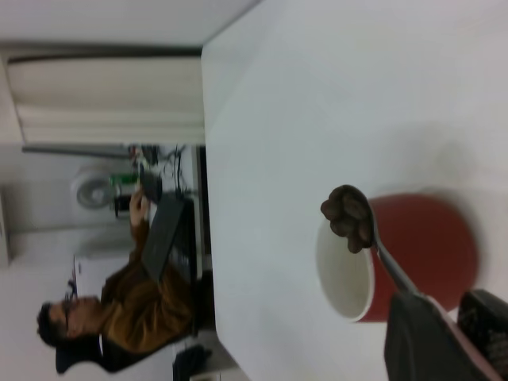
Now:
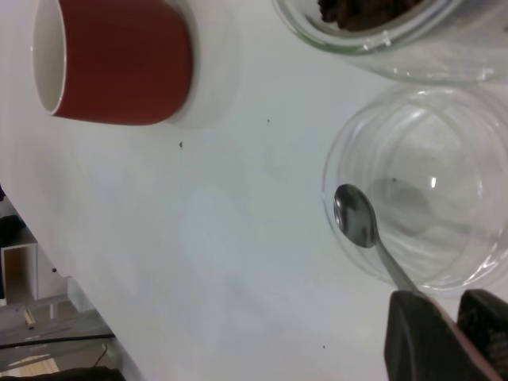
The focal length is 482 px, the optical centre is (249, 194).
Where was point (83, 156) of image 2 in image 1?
[322, 327]
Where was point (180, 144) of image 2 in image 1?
hidden
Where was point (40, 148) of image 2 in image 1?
[265, 311]
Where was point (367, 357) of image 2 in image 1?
out of view
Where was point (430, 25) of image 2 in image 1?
out of view
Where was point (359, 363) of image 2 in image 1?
out of view
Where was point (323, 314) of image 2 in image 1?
out of view
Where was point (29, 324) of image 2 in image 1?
out of view
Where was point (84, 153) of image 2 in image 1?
[323, 324]
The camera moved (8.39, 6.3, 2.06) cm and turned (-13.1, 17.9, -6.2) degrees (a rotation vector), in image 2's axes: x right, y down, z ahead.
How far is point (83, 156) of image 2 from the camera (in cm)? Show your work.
Match in image 1: (322, 327)
Lens distortion: small
With the camera's turn undone = (322, 327) rotated by (13.1, -17.9, 6.2) degrees = (161, 212)
Disparity in x = 161 − 83 = 78 px
Pixels from centre = 161 − 249 = -88 px
Depth = (focal length × move right − pixels from centre × move ahead) / disparity = (482 × 8.39 − (-88) × 2.06) / 78 = (4043.98 − (-181.28)) / 78 = 4225.26 / 78 = 54.2 cm
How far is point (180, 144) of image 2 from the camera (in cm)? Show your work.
Match in image 1: hidden, so can't triangulate
Estimated depth ≈ 37.1 cm
